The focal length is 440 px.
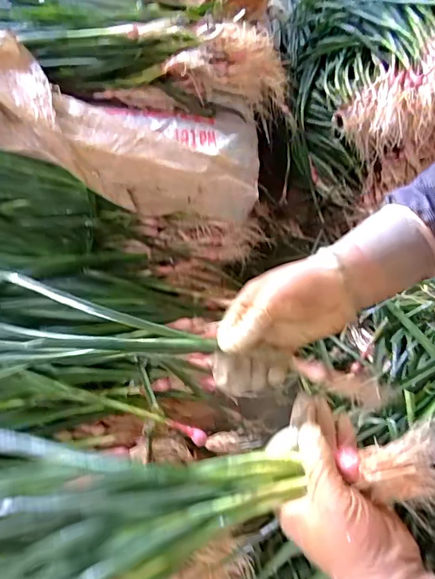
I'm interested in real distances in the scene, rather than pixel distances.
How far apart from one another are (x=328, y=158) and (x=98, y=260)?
48.4 cm

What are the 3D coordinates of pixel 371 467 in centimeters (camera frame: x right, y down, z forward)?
(10.2, 11.7, 27.9)

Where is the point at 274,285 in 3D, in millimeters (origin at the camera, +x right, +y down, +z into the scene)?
(45, -3, 334)

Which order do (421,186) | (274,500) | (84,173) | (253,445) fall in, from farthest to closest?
1. (84,173)
2. (253,445)
3. (421,186)
4. (274,500)

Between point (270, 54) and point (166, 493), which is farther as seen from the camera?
point (270, 54)

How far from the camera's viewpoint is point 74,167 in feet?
1.73

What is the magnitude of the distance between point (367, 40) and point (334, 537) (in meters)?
0.80

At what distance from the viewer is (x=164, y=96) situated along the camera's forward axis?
2.121 feet

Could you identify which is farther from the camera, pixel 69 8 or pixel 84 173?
pixel 69 8

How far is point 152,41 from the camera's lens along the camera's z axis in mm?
614

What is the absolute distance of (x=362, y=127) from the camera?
0.70 meters

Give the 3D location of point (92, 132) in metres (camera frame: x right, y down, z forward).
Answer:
(-0.147, -0.186, 0.527)

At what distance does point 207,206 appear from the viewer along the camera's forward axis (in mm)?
558

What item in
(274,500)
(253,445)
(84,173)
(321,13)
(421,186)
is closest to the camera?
(274,500)

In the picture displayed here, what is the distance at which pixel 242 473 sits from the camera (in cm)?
31.5

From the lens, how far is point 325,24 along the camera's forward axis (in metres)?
0.85

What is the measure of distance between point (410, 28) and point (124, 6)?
43.9 centimetres

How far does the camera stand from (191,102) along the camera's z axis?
0.69 metres

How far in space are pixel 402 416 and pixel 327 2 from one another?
0.80 m

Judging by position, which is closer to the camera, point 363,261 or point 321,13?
point 363,261

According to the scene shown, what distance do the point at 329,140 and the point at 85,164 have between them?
0.49 m

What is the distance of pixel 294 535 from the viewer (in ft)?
0.95

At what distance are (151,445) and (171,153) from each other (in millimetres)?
343
